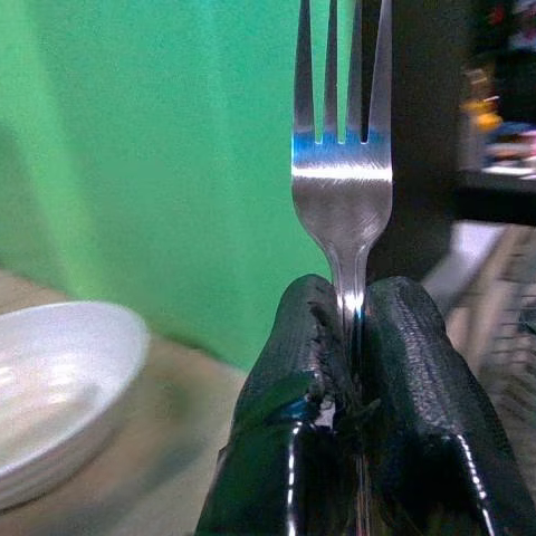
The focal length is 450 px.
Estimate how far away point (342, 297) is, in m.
0.099
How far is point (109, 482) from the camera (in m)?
0.239
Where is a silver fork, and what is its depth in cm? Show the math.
Pixel: (342, 181)
Opposite edges: (293, 187), (391, 187)
Size in pixels = 391 − 293 = 98 px
Actual size ≈ 2.4 cm
Distance = focal length × actual size ÷ size in pixels = 450 × 2.4 ÷ 98 = 11.0 cm
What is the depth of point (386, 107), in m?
0.113
